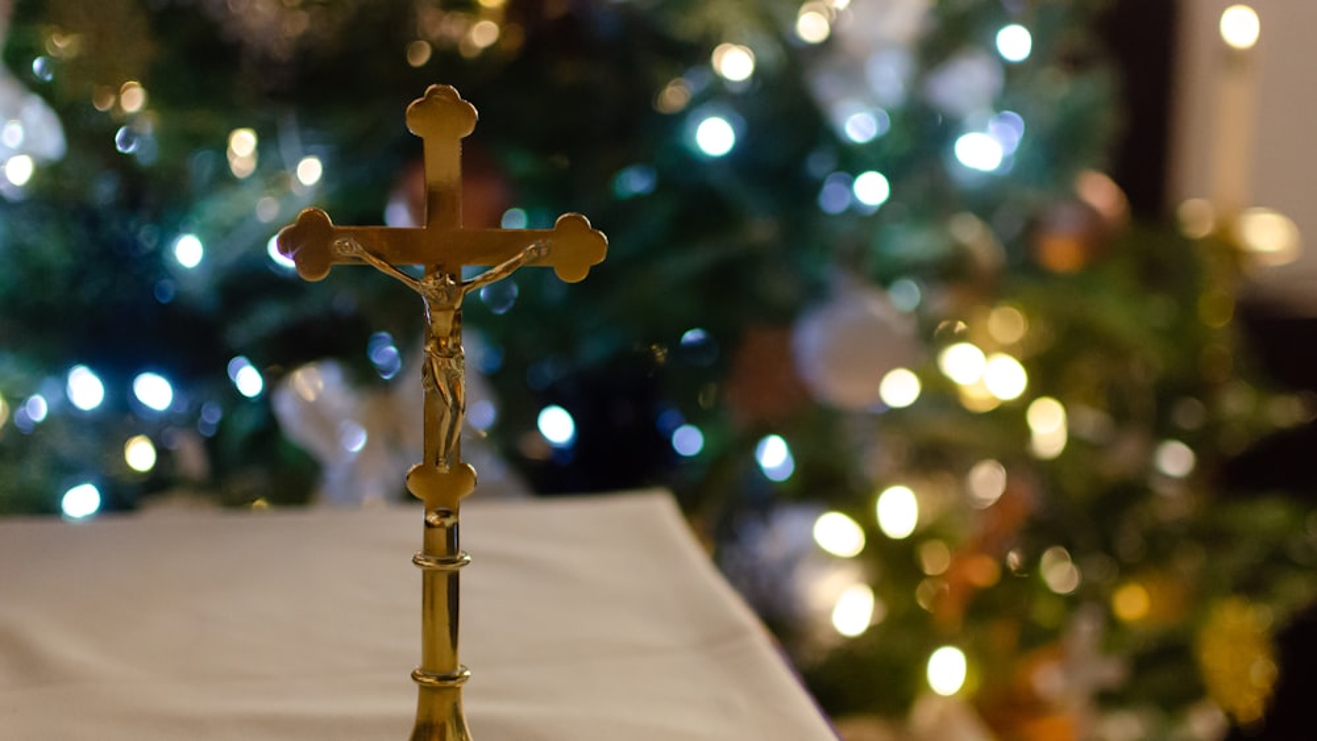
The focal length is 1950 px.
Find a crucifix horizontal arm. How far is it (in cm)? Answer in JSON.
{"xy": [443, 245], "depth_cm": 68.4}
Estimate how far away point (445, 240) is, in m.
0.684
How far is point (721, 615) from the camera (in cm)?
86.8
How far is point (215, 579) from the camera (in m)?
0.894
